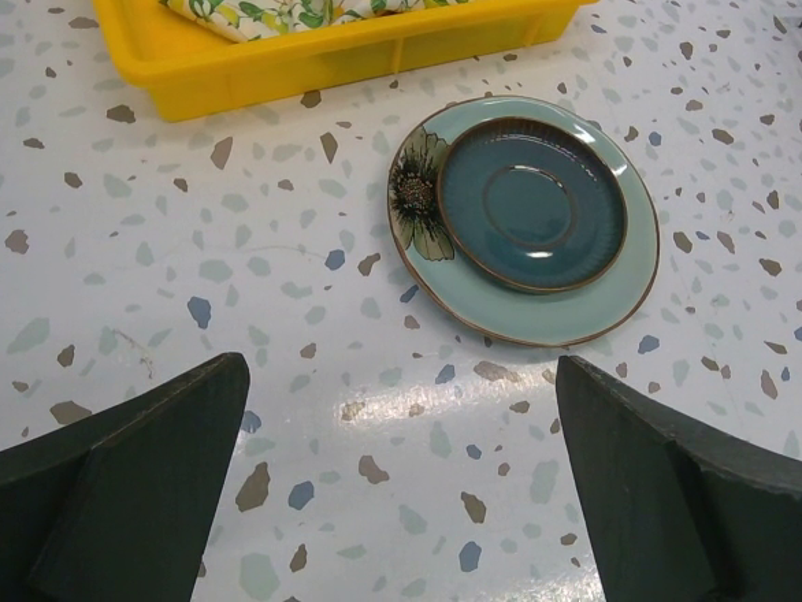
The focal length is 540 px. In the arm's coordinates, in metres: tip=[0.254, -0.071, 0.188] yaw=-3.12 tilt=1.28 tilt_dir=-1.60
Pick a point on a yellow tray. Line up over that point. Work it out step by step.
Yellow tray: at (195, 74)
Spot straight below the gripper: (361, 448)
Offset right in the picture ≈ -0.115 m
Offset up in the picture ≈ 0.210 m
Picture right, in the arm's axes = (cos(yaw), sin(yaw)) = (cos(-3.12), sin(-3.12)) = (-1.000, -0.022)
Picture up, in the arm's axes = (-sin(yaw), cos(yaw)) = (0.022, -1.000)
Move = offset right × picture right + offset up × picture up = -0.115 × (-1.000, -0.022) + 0.210 × (0.022, -1.000) = (0.120, -0.207) m
New position = tip + move = (0.254, -0.071) + (0.120, -0.207) = (0.374, -0.278) m
Distance to move = √(0.120² + (-0.207)²) = 0.239 m
Lined up before moving (within 0.02 m)? 0.239 ≥ 0.02, so no
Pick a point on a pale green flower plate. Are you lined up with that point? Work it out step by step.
Pale green flower plate: at (578, 315)
Spot straight below the gripper: (361, 448)
Offset right in the picture ≈ 0.135 m
Offset up in the picture ≈ 0.083 m
Picture right, in the arm's axes = (cos(yaw), sin(yaw)) = (cos(-3.12), sin(-3.12)) = (-1.000, -0.022)
Picture up, in the arm's axes = (-sin(yaw), cos(yaw)) = (0.022, -1.000)
Move = offset right × picture right + offset up × picture up = 0.135 × (-1.000, -0.022) + 0.083 × (0.022, -1.000) = (-0.133, -0.086) m
New position = tip + move = (0.254, -0.071) + (-0.133, -0.086) = (0.121, -0.157) m
Distance to move = √((-0.133)² + (-0.086)²) = 0.158 m
Lined up (within 0.02 m)? 0.158 ≥ 0.02, so no
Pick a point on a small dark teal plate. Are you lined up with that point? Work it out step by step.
Small dark teal plate: at (533, 205)
Spot straight below the gripper: (361, 448)
Offset right in the picture ≈ 0.114 m
Offset up in the picture ≈ 0.167 m
Picture right, in the arm's axes = (cos(yaw), sin(yaw)) = (cos(-3.12), sin(-3.12)) = (-1.000, -0.022)
Picture up, in the arm's axes = (-sin(yaw), cos(yaw)) = (0.022, -1.000)
Move = offset right × picture right + offset up × picture up = 0.114 × (-1.000, -0.022) + 0.167 × (0.022, -1.000) = (-0.110, -0.170) m
New position = tip + move = (0.254, -0.071) + (-0.110, -0.170) = (0.144, -0.241) m
Distance to move = √((-0.110)² + (-0.170)²) = 0.202 m
Lined up (within 0.02 m)? 0.202 ≥ 0.02, so no
